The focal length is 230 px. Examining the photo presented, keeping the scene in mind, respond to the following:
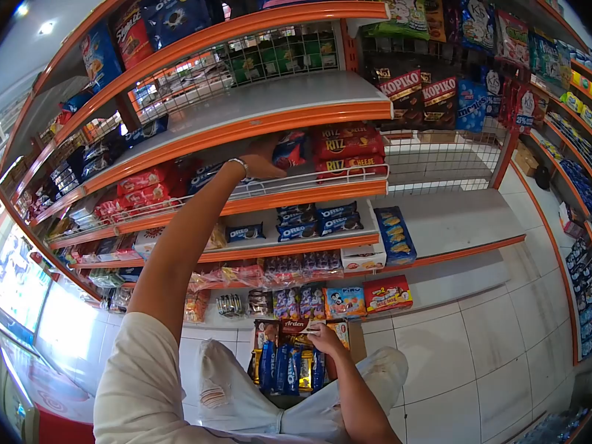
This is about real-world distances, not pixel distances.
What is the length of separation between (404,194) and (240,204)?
82.8 cm

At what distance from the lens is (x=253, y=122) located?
39.9cm

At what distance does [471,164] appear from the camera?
85.3 centimetres

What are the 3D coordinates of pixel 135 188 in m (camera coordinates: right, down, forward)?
(-0.462, -0.099, 0.532)

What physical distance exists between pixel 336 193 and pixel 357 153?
0.108 metres

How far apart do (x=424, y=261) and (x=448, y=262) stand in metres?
0.147

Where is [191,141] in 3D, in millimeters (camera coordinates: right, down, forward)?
(-215, -167, 412)

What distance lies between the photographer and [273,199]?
547 millimetres

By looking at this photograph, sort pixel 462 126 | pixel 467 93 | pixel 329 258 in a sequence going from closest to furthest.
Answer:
pixel 467 93
pixel 462 126
pixel 329 258

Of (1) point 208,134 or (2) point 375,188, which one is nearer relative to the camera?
(1) point 208,134

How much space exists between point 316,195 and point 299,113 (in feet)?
0.673

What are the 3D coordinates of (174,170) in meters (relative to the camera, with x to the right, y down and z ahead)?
(-0.362, -0.156, 0.600)

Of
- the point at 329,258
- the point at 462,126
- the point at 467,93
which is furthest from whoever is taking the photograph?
the point at 329,258

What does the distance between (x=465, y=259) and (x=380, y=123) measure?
71.3 centimetres

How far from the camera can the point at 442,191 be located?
100.5cm

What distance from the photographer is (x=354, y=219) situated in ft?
2.143

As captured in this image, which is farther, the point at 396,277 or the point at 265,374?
the point at 396,277

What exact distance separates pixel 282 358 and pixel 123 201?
71.3 centimetres

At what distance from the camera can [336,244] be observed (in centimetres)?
69.3

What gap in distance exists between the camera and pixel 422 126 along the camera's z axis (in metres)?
0.548

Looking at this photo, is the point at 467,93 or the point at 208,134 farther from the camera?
the point at 467,93

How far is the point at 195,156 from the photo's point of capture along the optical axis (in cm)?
78.7

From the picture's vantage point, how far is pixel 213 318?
3.418ft
